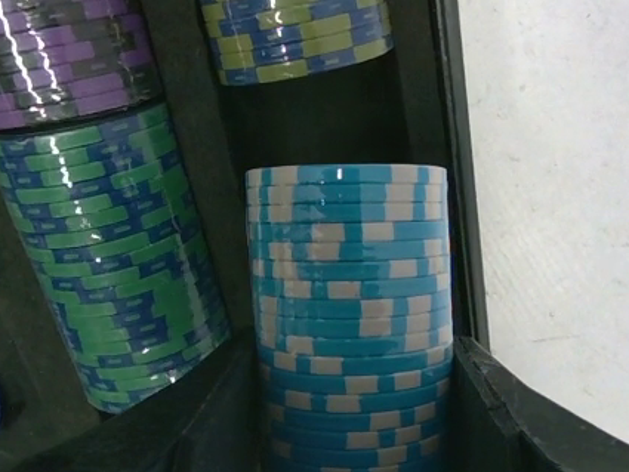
Input: Give me the range from the camera to the spot at pixel (622, 385). I need it in cm.
Output: Roughly 24.9 centimeters from the viewpoint.
Input: farther from camera: the spot at pixel (569, 358) than the spot at pixel (233, 324)?
Output: Yes.
Input: Work out how far the spot at pixel (92, 330) is from the camera's viewpoint. I need it in cm.
Output: I'd estimate 14.6 centimeters.
Input: depth of the spot at pixel (401, 372)
I need it in cm.
Output: 11.4 centimeters.
Input: Report the depth value at the spot at pixel (280, 236). I need it in cm.
Output: Approximately 11.5 centimeters.
Input: What's the z-distance of the spot at pixel (332, 12) from the camera in cm?
Output: Looks like 12.7 centimeters.
